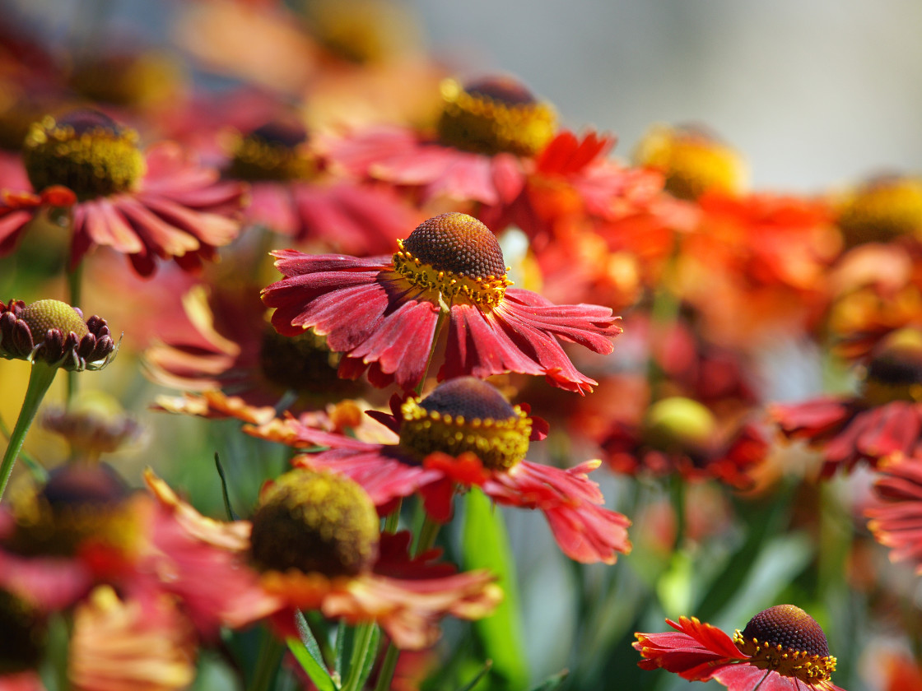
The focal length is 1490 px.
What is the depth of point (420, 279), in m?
0.23
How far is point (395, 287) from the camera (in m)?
0.23
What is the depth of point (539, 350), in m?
0.22
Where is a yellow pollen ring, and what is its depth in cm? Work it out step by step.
Location: (465, 435)
Opposite edges: (400, 427), (528, 443)
Size in the image = √((528 − 400)² + (443 − 427)²) = 129 px
True size ≈ 1.8 cm
Distance from the camera = focal length × true size / size in the image = 1490 × 1.8 / 129 = 20.8 cm
